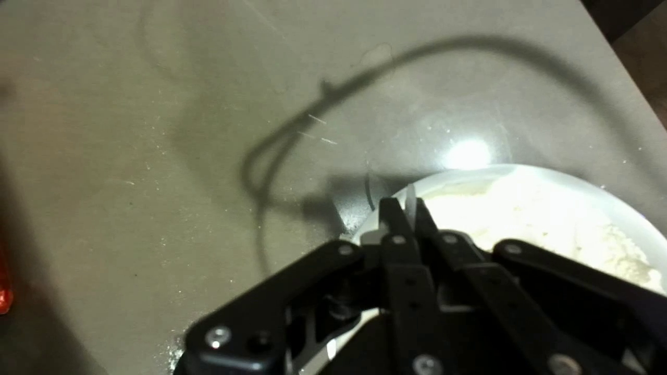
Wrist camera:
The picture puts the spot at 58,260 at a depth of 33.4 centimetres.
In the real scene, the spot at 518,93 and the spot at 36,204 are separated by 39.9 centimetres, point to point.
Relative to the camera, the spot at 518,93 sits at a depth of 23.6 centimetres.
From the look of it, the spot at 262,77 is 28.1 centimetres from the camera.
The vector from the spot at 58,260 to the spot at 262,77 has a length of 24.4 centimetres.
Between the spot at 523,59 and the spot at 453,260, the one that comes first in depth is the spot at 453,260.
